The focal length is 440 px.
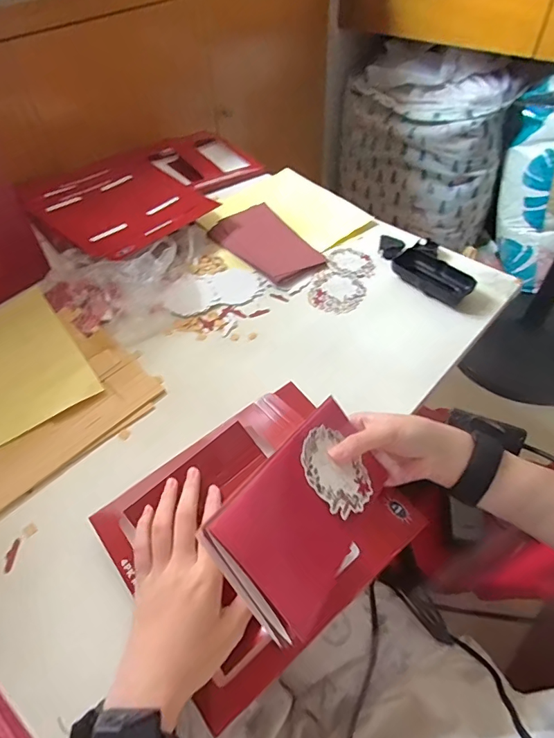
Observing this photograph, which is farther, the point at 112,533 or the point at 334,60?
the point at 334,60

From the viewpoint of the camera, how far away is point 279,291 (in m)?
0.605

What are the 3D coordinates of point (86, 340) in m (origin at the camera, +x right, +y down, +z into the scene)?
(-0.233, -0.034, 0.536)

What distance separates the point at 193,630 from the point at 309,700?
24.7cm

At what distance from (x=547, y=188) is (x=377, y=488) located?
117.1 cm

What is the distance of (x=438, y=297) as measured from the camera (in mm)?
587

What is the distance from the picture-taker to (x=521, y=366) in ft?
3.870

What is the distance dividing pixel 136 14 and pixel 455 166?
885 millimetres

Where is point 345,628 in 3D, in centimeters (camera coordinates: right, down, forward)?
(7.1, 27.1, 45.6)

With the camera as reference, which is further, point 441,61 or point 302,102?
point 302,102

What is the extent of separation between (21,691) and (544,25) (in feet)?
4.654

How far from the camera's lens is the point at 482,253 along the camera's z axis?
1.421m

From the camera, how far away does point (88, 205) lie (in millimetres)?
699

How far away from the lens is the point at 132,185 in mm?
737

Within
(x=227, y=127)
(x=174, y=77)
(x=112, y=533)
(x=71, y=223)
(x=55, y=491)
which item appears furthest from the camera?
(x=227, y=127)

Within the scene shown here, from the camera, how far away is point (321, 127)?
1.359 m

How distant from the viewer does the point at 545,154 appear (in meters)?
1.157

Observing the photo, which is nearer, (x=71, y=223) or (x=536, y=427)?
(x=71, y=223)

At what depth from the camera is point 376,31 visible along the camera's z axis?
1.245 meters

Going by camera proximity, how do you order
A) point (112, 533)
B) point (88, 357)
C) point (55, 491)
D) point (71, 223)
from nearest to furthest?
point (112, 533), point (55, 491), point (88, 357), point (71, 223)

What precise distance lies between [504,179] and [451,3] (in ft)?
1.535

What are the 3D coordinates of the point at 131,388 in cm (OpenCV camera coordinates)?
(-16.8, 2.3, 50.3)

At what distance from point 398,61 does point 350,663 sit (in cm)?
145.8
